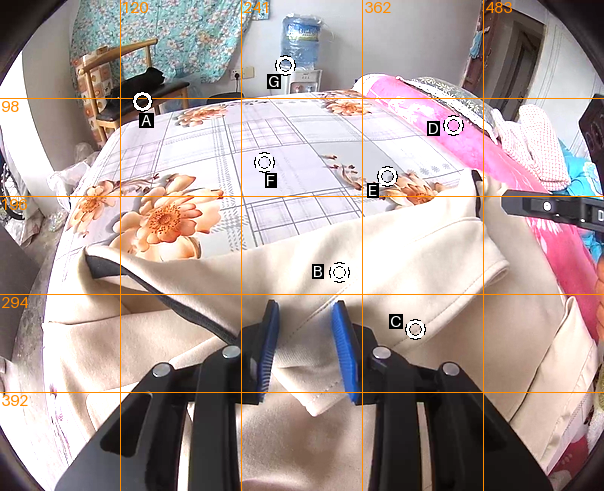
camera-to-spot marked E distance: 256 mm
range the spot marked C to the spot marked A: 1111 mm
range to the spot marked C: 125 mm
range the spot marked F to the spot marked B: 168 mm
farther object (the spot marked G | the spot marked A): The spot marked G
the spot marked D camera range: 350 mm
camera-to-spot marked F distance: 250 mm
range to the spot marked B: 151 mm
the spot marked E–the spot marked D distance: 287 mm
